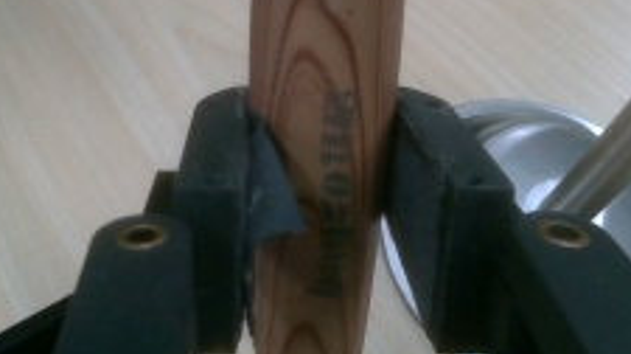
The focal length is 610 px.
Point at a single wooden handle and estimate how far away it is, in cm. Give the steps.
Position in the image: (329, 82)
Edge pixels: (251, 79), (397, 88)
Size in the image = √((397 − 251)² + (88 − 79)²) = 146 px
True size ≈ 2.2 cm
Distance = focal length × true size ÷ size in the image = 610 × 2.2 ÷ 146 = 9.2 cm
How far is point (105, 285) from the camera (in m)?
0.061
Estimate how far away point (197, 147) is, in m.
0.085
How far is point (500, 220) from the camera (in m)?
0.074
